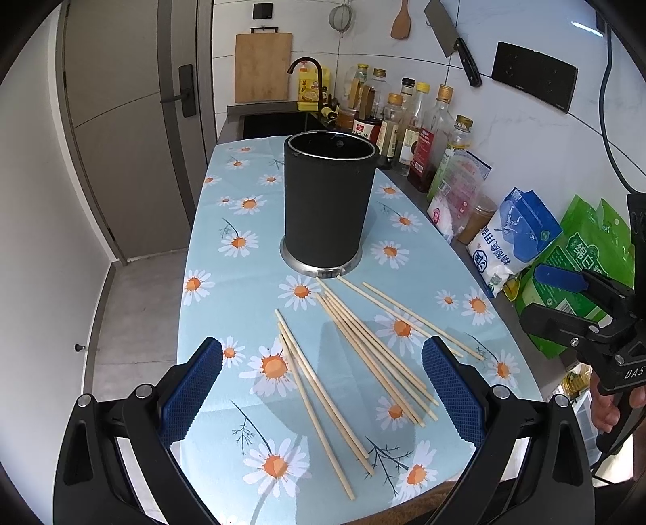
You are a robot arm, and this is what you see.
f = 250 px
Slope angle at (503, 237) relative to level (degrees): 67
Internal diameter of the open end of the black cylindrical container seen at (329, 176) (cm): 10.0
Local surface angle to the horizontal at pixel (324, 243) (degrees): 89
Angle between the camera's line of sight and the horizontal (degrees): 46
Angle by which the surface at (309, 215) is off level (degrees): 90
